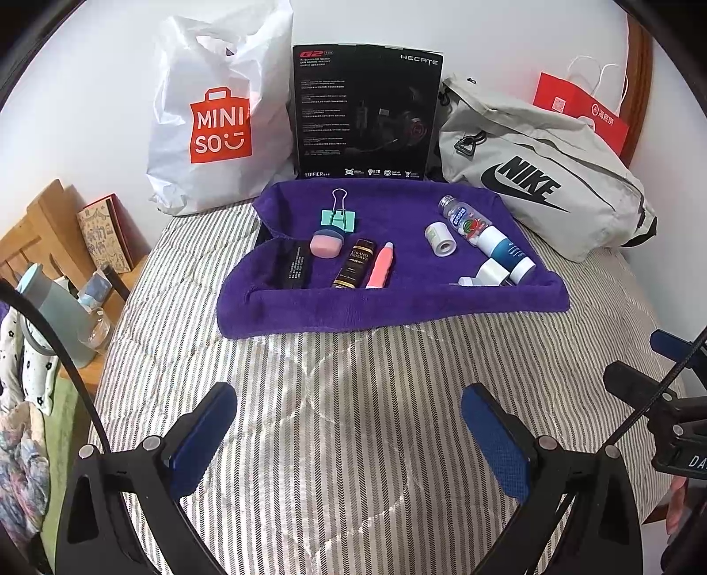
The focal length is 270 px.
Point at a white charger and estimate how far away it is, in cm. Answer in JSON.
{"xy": [491, 271], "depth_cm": 26.0}
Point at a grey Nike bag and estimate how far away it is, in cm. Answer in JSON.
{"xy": [539, 177], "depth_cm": 28.6}
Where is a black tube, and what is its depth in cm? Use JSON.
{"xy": [297, 266], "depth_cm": 27.5}
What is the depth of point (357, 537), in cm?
14.2
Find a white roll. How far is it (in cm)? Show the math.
Location: (441, 239)
Edges: (431, 224), (449, 255)
Size in pixels = sqrt((449 - 431)^2 + (255 - 224)^2) = 36 px
Actual size ≈ 4.1 cm
Distance = focal length * actual size / size in pixels = 270 * 4.1 / 36 = 30.8 cm
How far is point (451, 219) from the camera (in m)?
0.330
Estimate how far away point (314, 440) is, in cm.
18.9
